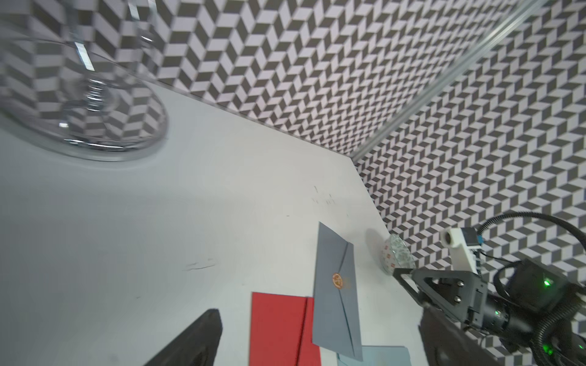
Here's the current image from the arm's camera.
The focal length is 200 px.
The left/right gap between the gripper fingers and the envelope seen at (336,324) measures 4.4 cm right.
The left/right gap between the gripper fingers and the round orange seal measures 5.3 cm right.
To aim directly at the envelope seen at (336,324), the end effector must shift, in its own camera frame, down.
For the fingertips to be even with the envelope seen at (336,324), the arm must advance 15.8 cm.
